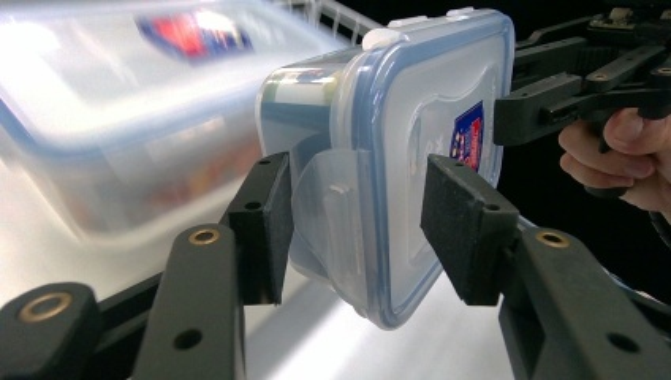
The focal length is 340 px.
1. i need the depth for the point at (320, 322)
A) 10 cm B) 20 cm C) 38 cm
C
2. Under 21 cm from the camera, the box at (412, 119)?
A) No B) Yes
B
3. Camera-to-point at (304, 124) range?
A) 15 cm B) 32 cm C) 11 cm D) 22 cm
C
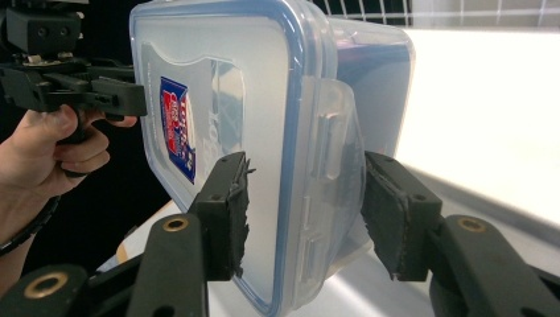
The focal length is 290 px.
4. i need the depth for the point at (95, 289)
A) 6 cm B) 2 cm C) 4 cm
A
5. Under 10 cm from the camera, the container at (218, 99)?
A) Yes B) No
B
6. Camera-to-point at (392, 238) range?
A) 4 cm B) 23 cm C) 8 cm D) 13 cm
C
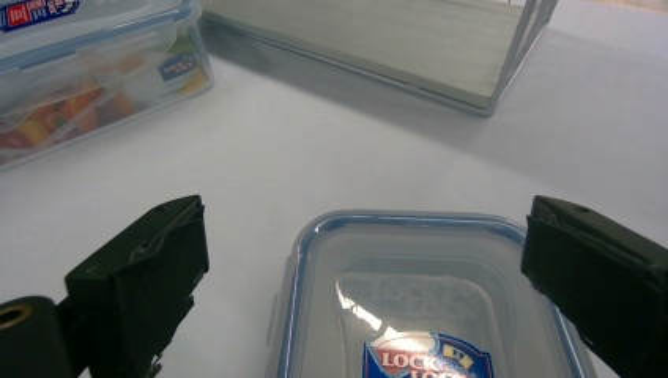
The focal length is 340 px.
7. i need the depth for the point at (465, 76)
A) 13 cm B) 25 cm
B
8. Under 32 cm from the camera, the point at (57, 65)?
A) Yes B) No
A
9. Camera-to-point at (51, 292) range?
A) 61 cm B) 113 cm C) 18 cm D) 33 cm
C
